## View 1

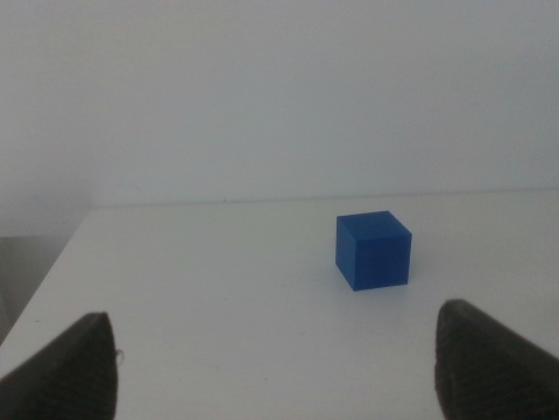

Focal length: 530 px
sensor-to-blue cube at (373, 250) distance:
17.7 in
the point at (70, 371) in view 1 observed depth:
3.7 in
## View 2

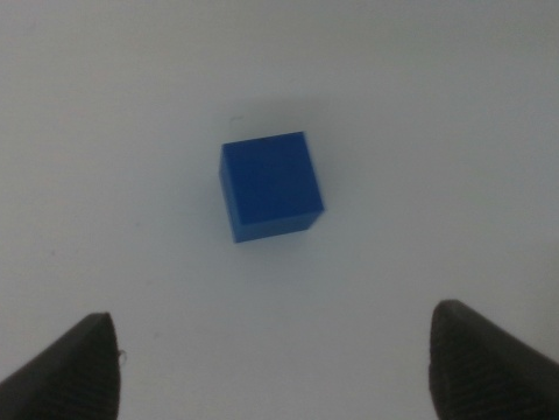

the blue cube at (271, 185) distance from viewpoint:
12.1 in
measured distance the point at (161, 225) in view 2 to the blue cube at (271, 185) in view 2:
3.3 in
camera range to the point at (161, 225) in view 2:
13.5 in
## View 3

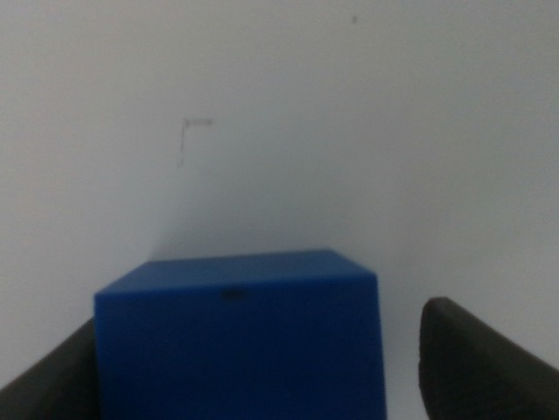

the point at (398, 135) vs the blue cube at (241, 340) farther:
The point at (398, 135)
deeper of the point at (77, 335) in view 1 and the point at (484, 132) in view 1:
The point at (484, 132) in view 1
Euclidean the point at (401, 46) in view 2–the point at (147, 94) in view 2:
7.8 in
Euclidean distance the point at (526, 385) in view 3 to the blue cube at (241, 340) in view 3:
1.8 in
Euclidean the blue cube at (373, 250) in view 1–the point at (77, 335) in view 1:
14.5 in
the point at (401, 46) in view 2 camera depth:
16.3 in
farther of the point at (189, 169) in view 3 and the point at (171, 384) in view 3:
The point at (189, 169) in view 3
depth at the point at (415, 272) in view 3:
5.9 in
